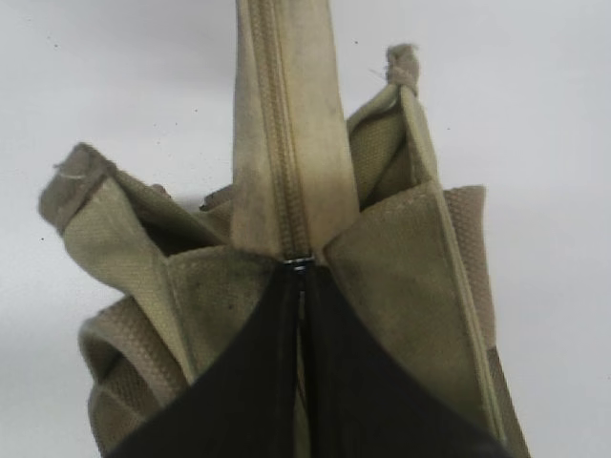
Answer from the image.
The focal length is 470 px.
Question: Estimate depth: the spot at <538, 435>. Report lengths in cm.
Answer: 33.4 centimetres

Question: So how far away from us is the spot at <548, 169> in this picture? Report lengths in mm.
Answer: 330 millimetres

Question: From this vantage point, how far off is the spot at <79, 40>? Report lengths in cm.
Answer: 29.4 centimetres

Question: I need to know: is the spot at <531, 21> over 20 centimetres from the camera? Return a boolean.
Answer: True

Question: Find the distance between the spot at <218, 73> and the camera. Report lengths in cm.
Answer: 30.3 centimetres

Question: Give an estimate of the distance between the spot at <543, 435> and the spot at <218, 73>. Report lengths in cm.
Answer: 33.6 centimetres

